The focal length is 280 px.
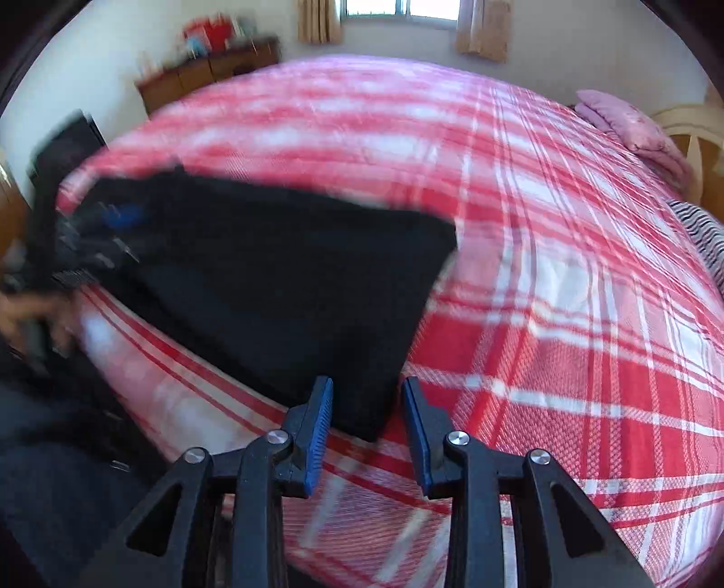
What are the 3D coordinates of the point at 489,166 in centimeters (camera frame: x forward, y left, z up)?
(26.3, -14.2, 16.5)

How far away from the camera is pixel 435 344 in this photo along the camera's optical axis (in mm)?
139

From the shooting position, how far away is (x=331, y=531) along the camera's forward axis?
0.091 meters

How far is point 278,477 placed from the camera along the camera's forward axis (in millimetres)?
62

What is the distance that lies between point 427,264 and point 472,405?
8.0cm

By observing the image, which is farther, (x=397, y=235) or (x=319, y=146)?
(x=319, y=146)

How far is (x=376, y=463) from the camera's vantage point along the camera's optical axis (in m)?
0.106

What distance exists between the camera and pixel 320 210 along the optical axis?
184 millimetres

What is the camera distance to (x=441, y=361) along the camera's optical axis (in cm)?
13.3

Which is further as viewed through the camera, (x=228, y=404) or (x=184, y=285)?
(x=184, y=285)

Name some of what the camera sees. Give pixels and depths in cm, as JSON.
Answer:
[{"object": "pants", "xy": [281, 281], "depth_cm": 15.2}]

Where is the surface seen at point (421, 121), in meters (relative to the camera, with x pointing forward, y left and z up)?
(0.334, -0.082, 0.278)

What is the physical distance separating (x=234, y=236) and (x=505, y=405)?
194 mm

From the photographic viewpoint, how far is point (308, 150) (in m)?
0.274

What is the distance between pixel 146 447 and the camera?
0.355ft

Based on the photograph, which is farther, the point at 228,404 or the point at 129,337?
the point at 129,337

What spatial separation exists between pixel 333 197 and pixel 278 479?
18.3 cm

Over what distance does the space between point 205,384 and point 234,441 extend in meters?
0.041
